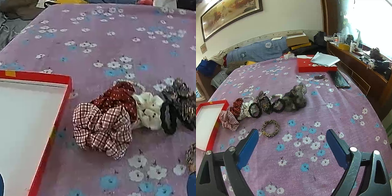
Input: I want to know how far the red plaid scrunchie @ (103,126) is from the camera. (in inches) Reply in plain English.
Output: Roughly 11.4 inches from the viewpoint.
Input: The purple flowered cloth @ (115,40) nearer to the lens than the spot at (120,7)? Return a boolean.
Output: True
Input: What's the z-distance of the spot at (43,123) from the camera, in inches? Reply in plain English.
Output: Estimated at 14.1 inches.
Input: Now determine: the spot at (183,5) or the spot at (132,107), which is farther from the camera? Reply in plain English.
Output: The spot at (183,5) lies farther out.
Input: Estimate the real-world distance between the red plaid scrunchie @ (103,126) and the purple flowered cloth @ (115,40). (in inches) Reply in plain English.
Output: Around 13.7 inches.
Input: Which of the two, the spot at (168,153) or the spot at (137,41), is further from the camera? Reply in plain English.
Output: That would be the spot at (137,41).
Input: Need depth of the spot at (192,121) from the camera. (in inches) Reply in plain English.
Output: The spot at (192,121) sits about 13.2 inches away.
